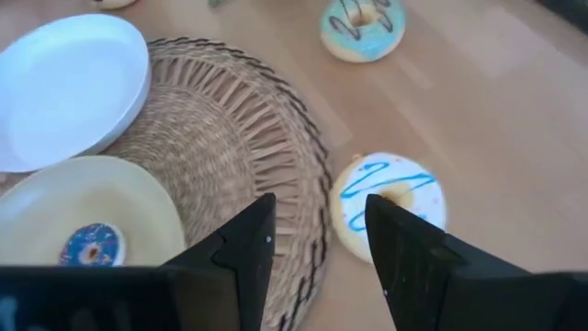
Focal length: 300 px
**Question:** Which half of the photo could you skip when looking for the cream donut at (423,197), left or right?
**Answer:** left

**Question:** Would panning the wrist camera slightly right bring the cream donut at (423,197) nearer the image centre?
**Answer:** yes

